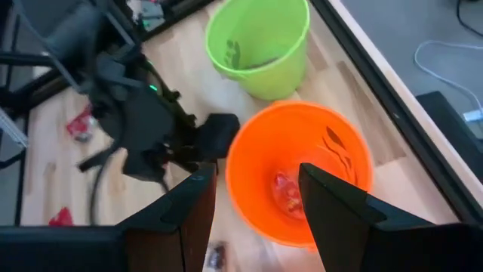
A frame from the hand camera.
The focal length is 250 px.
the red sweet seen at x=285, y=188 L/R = right
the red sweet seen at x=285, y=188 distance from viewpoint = 346 millimeters
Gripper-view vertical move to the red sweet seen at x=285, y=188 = down
